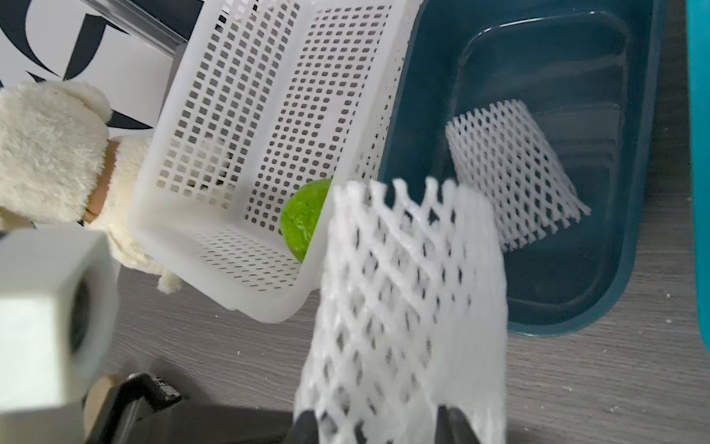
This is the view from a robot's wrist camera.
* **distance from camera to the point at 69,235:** 10.2 centimeters
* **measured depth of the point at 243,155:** 46.0 centimeters
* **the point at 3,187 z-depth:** 36.8 centimeters
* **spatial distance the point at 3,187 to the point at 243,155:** 20.5 centimeters
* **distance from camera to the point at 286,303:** 26.1 centimeters
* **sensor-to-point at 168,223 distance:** 42.6 centimeters
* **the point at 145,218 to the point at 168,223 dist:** 2.1 centimeters
